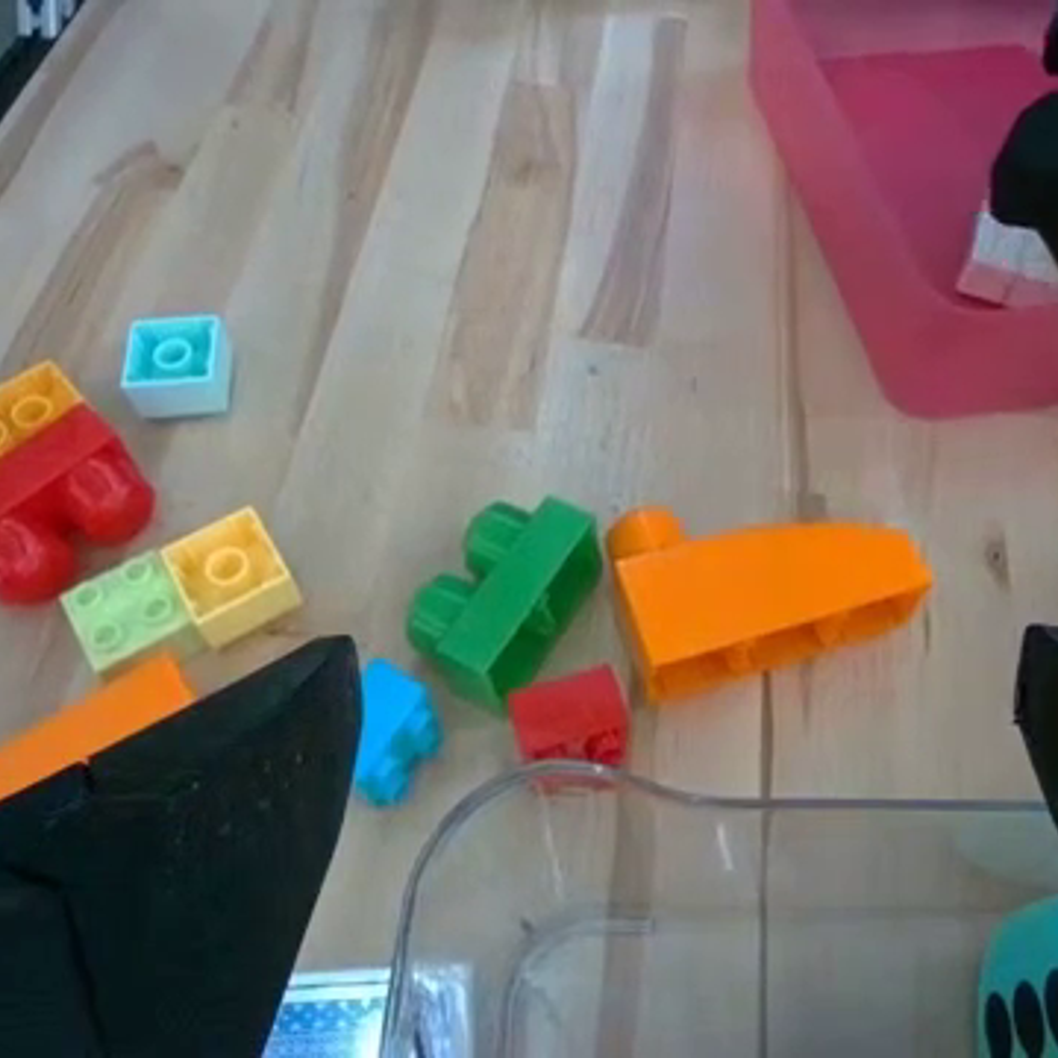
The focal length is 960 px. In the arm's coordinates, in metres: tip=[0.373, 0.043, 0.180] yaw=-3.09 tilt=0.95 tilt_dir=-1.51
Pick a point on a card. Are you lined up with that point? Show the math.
Card: at (1015, 260)
Going straight down, the gripper lands at: (668, 972)
Gap right in the image: about 0.149 m
Gap up in the image: about 0.264 m
Image right, in the arm's axes = (cos(yaw), sin(yaw)) = (cos(-3.09), sin(-3.09)) = (-0.999, -0.052)
Image up, in the arm's axes = (-sin(yaw), cos(yaw)) = (0.052, -0.999)
Move = gap right * image right + gap up * image up = 0.149 * (-0.999, -0.052) + 0.264 * (0.052, -0.999) = (-0.135, -0.271) m
Goal = tip + move = (0.373, 0.043) + (-0.135, -0.271) = (0.238, -0.228) m
Distance to move = sqrt((-0.135)^2 + (-0.271)^2) = 0.303 m
Lined up (within 0.02 m)? 0.303 >= 0.02, so no
